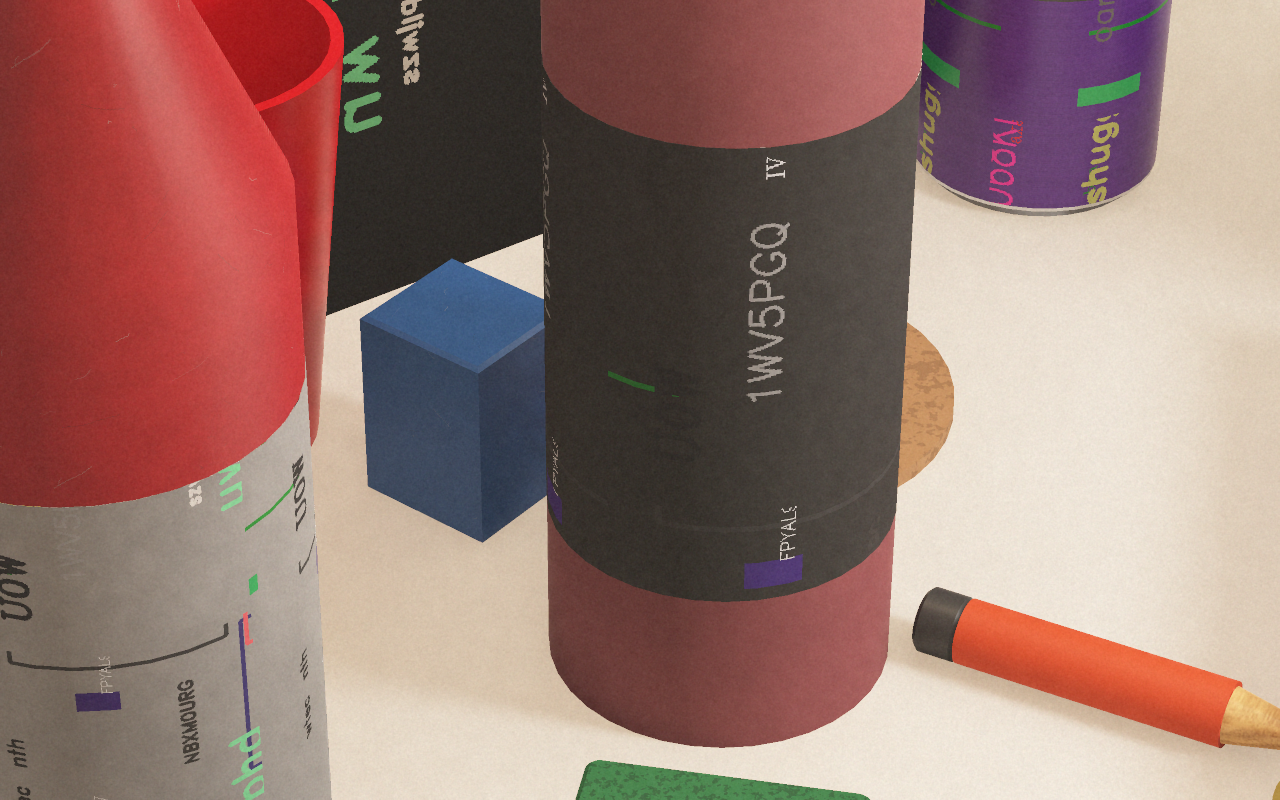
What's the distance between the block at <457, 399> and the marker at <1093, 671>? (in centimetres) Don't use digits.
Sixteen centimetres.

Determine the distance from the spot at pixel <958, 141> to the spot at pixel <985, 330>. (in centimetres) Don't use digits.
Six centimetres.

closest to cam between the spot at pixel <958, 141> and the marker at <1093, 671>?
The marker at <1093, 671>.

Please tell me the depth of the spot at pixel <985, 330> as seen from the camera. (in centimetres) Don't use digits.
Ninety centimetres.

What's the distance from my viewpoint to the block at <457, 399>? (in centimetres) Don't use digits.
Eighty-one centimetres.

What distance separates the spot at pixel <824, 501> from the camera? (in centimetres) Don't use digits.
Seventy-four centimetres.

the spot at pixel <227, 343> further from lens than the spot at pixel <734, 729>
Nope.

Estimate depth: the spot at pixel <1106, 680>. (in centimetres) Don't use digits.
Seventy-seven centimetres.

